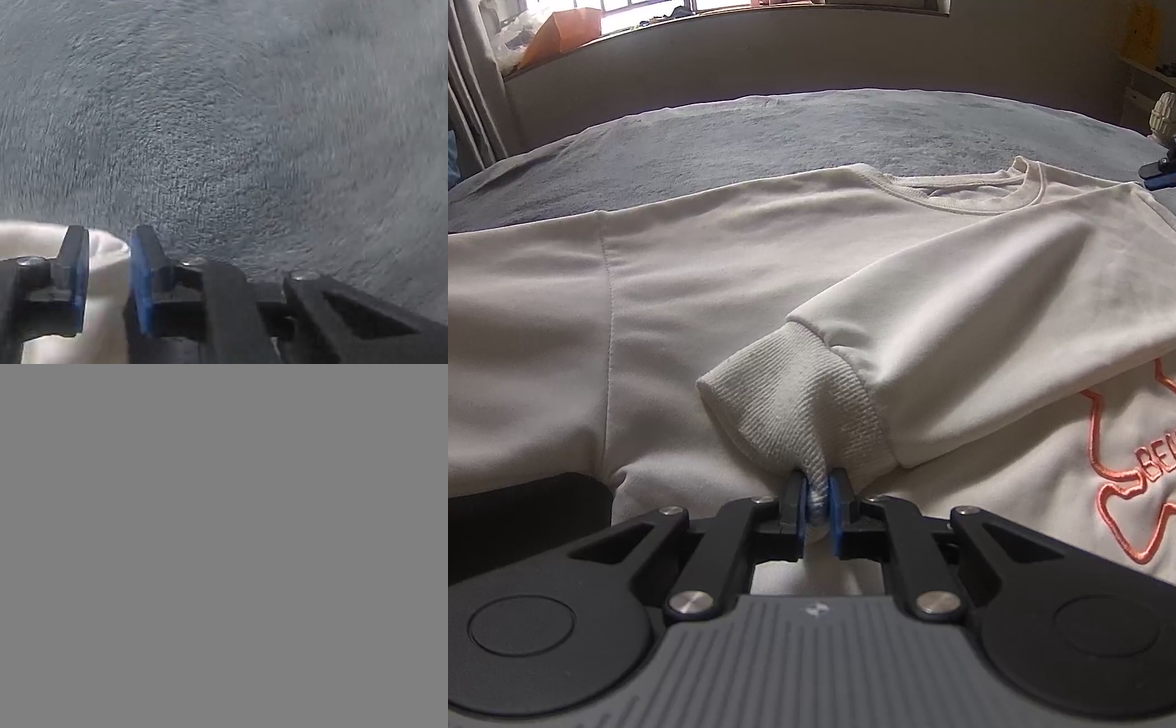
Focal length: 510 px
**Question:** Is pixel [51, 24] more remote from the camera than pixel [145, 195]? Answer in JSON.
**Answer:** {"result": true}

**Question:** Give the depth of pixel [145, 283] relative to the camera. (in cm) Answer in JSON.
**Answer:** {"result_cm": 10}

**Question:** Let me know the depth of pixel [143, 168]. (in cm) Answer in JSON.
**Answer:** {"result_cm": 19}

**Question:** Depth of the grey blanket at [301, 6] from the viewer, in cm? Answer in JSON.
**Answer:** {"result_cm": 19}

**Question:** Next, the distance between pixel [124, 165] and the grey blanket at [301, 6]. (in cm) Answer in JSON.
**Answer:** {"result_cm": 9}

